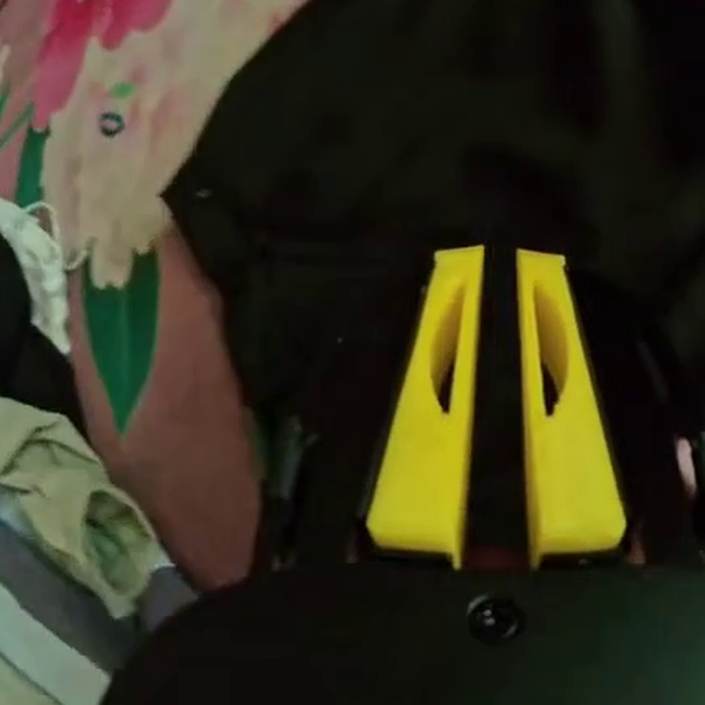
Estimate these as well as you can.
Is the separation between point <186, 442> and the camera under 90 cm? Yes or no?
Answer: Yes.
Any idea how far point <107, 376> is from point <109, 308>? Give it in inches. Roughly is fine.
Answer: 3 in.
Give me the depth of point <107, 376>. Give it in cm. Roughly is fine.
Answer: 48 cm.
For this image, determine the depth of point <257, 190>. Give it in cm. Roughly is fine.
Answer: 34 cm.
